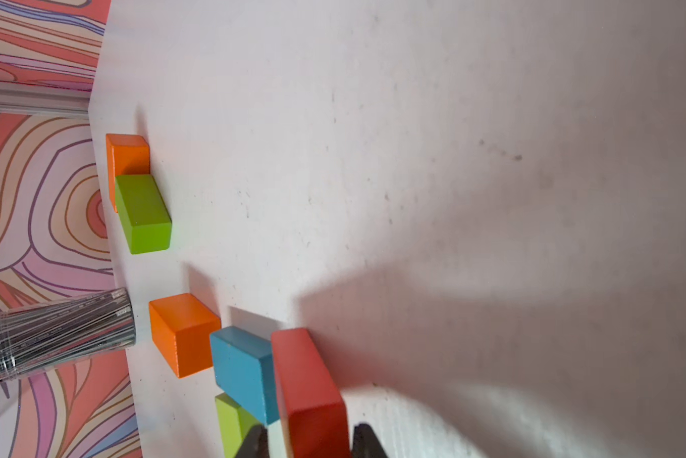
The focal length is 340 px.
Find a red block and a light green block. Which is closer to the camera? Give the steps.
Red block: pixel (307, 394), depth ≈ 9.5 cm
Light green block: pixel (145, 221), depth ≈ 26.6 cm
Comparison: 9.5 < 26.6
Closer to the camera: red block
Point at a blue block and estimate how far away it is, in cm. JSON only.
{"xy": [240, 352], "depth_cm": 16.3}
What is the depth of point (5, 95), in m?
0.551
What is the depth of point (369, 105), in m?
0.099
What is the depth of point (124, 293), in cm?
49.9
